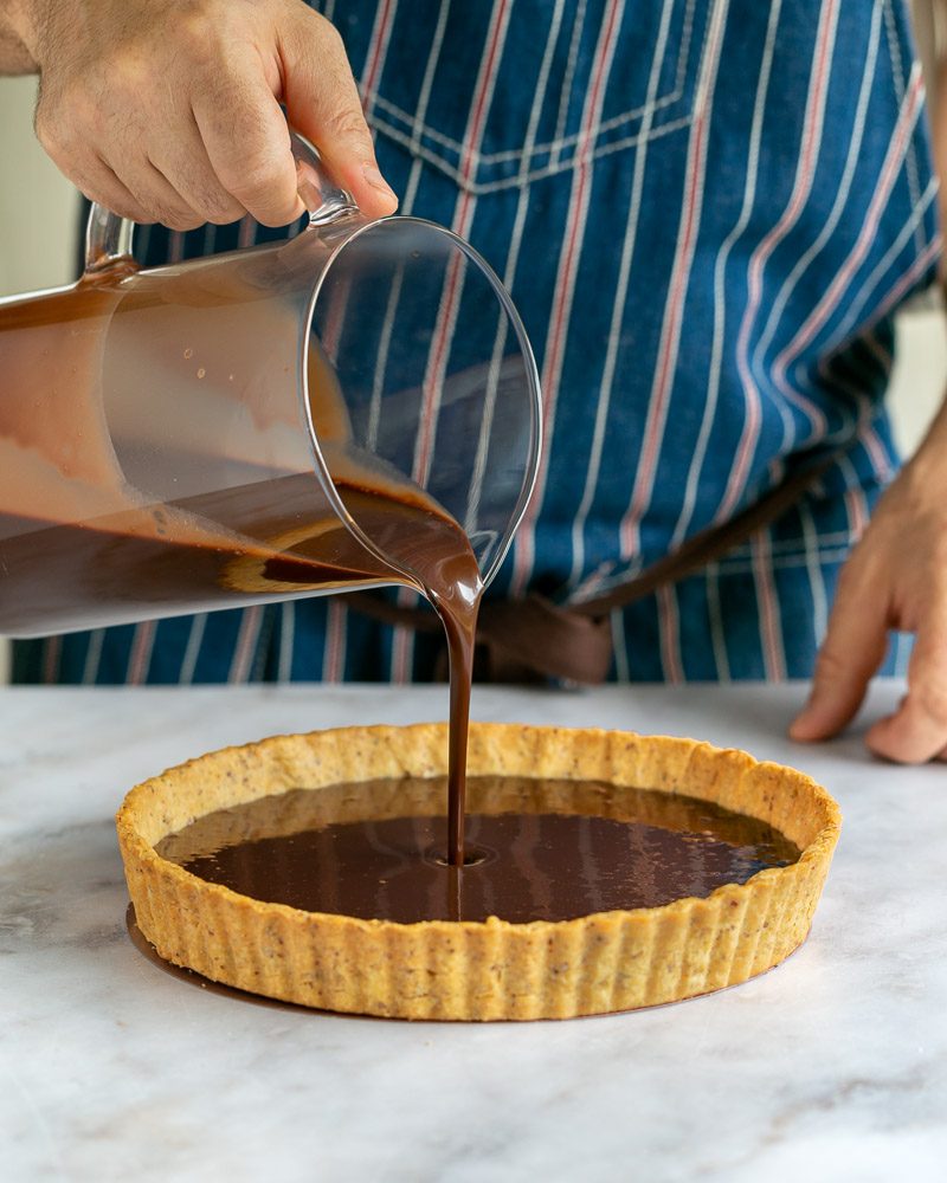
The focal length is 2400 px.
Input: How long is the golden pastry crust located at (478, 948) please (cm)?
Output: 22.9 cm
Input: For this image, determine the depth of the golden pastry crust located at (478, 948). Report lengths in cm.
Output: 76.2 cm
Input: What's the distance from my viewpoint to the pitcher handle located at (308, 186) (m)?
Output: 0.829 m
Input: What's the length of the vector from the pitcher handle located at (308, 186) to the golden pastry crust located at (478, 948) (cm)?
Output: 26.9 cm
